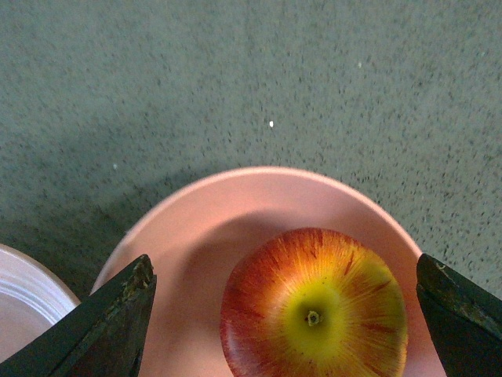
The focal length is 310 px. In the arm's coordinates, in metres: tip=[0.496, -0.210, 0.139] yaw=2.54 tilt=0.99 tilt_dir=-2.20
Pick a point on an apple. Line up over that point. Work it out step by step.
Apple: at (312, 305)
Where the gripper would land: (276, 262)
Gap right in the picture ≈ 0.011 m
Gap up in the picture ≈ -0.013 m
Picture right, in the arm's axes = (cos(yaw), sin(yaw)) = (cos(2.54), sin(2.54)) = (-0.824, 0.566)
Picture up, in the arm's axes = (-sin(yaw), cos(yaw)) = (-0.566, -0.824)
Move = gap right × picture right + gap up × picture up = 0.011 × (-0.824, 0.566) + (-0.013) × (-0.566, -0.824) = (-0.002, 0.017) m
Goal = tip + move = (0.496, -0.210) + (-0.002, 0.017) = (0.494, -0.193) m
Distance to move = √((-0.002)² + 0.017²) = 0.017 m
Already lined up (within 0.02 m)? 0.017 < 0.02, so yes
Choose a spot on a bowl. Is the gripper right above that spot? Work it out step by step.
Bowl: at (201, 229)
Where the gripper would land: (276, 262)
Gap right in the picture ≈ -0.030 m
Gap up in the picture ≈ 0.023 m
Picture right, in the arm's axes = (cos(yaw), sin(yaw)) = (cos(2.54), sin(2.54)) = (-0.824, 0.566)
Picture up, in the arm's axes = (-sin(yaw), cos(yaw)) = (-0.566, -0.824)
Move = gap right × picture right + gap up × picture up = -0.030 × (-0.824, 0.566) + 0.023 × (-0.566, -0.824) = (0.012, -0.036) m
Goal = tip + move = (0.496, -0.210) + (0.012, -0.036) = (0.508, -0.246) m
Distance to move = √(0.012² + (-0.036)²) = 0.038 m
Lined up (within 0.02 m)? 0.038 ≥ 0.02, so no
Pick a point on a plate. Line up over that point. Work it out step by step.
Plate: at (35, 298)
Where the gripper would land: (276, 262)
Gap right in the picture ≈ -0.107 m
Gap up in the picture ≈ -0.007 m
Picture right, in the arm's axes = (cos(yaw), sin(yaw)) = (cos(2.54), sin(2.54)) = (-0.824, 0.566)
Picture up, in the arm's axes = (-sin(yaw), cos(yaw)) = (-0.566, -0.824)
Move = gap right × picture right + gap up × picture up = -0.107 × (-0.824, 0.566) + (-0.007) × (-0.566, -0.824) = (0.092, -0.055) m
Goal = tip + move = (0.496, -0.210) + (0.092, -0.055) = (0.588, -0.265) m
Distance to move = √(0.092² + (-0.055)²) = 0.107 m
Already lined up (within 0.02 m)? 0.107 ≥ 0.02, so no
